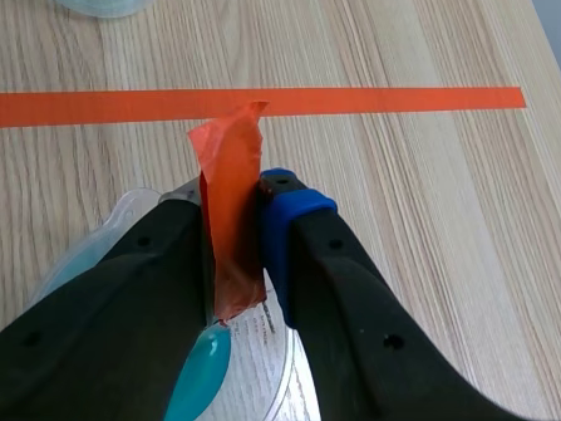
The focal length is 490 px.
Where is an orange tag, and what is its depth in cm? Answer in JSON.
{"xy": [227, 142], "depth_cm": 10.7}
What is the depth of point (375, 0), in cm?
39.4
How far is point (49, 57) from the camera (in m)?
0.276
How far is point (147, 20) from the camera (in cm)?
30.8
